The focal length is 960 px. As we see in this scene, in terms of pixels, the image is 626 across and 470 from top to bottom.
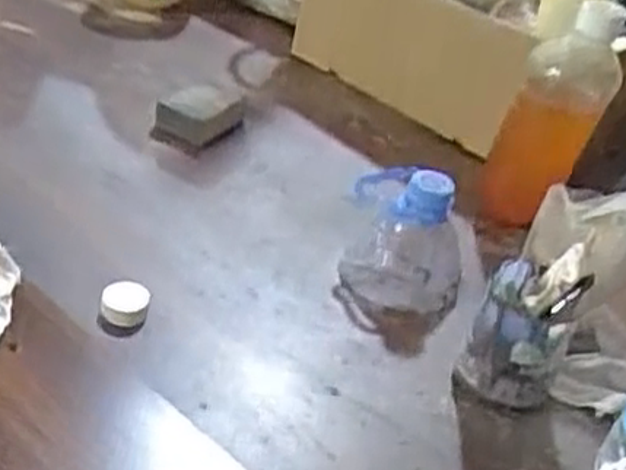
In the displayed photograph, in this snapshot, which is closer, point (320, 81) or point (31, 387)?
point (31, 387)

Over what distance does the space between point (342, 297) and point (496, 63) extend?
0.395 metres

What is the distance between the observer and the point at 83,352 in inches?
24.27

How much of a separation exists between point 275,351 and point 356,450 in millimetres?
102

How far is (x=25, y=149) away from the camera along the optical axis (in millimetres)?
804

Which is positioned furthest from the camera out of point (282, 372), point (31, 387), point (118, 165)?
point (118, 165)

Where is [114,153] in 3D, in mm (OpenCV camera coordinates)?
(-168, -69, 817)

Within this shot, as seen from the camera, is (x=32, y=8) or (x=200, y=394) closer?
(x=200, y=394)

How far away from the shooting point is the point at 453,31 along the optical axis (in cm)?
97.5

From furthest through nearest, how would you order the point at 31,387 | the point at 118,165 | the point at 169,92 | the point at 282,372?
the point at 169,92 > the point at 118,165 > the point at 282,372 > the point at 31,387

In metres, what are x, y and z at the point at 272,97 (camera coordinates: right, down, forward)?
(-0.041, -0.130, 0.947)

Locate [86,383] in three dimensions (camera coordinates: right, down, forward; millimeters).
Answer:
(-142, 93, 590)

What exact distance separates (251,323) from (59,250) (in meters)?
0.151

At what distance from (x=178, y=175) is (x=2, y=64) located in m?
0.210

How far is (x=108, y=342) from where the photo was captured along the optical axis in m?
0.634

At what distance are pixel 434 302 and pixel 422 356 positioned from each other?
0.212 feet

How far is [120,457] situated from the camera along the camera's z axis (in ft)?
1.756

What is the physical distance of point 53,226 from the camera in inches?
28.08

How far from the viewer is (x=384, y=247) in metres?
0.742

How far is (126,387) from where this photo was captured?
595 millimetres

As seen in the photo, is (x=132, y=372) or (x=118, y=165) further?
(x=118, y=165)

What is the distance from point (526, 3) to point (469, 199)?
196mm

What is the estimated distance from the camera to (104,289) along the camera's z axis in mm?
653
